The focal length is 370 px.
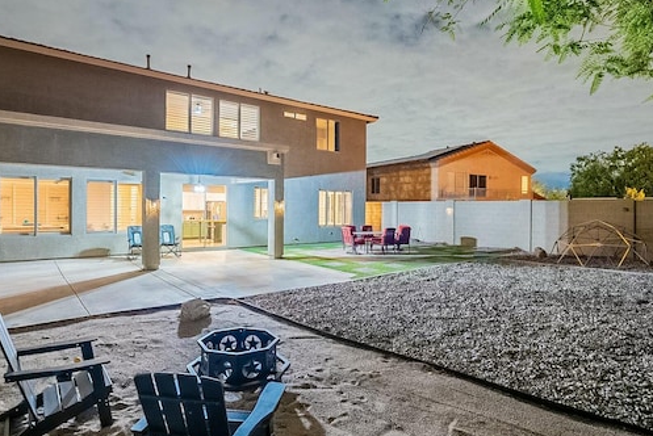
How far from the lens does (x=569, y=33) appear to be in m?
3.48

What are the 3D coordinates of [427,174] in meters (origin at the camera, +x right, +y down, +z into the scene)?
(6.20, -2.76, 23.72)

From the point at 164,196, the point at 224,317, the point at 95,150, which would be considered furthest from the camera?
the point at 164,196

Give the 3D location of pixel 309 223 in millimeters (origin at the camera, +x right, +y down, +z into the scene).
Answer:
(-833, 254, 17090)

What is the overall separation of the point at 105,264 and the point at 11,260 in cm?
315

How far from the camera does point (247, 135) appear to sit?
15034 mm

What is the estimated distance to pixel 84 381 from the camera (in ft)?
10.2

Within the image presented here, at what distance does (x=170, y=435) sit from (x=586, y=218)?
15.9 metres

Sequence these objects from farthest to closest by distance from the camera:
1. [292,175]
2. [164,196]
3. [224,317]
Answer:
[292,175] → [164,196] → [224,317]

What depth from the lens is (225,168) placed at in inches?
456

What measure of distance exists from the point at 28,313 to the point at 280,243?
7.64 metres

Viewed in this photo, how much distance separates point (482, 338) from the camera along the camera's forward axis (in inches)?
207

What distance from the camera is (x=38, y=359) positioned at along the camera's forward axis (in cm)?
420

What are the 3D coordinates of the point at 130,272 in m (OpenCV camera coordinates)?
(-5.19, 1.44, 9.57)

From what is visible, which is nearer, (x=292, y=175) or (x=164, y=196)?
(x=164, y=196)

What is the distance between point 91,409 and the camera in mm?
3111

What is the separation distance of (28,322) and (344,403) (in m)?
5.10

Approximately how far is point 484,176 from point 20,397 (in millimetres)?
27116

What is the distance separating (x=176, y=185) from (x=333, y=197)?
7365 millimetres

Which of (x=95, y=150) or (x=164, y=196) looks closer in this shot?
(x=95, y=150)

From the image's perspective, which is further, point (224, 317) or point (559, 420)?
point (224, 317)

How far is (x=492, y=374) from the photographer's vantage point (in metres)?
4.06

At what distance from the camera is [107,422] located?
285 cm
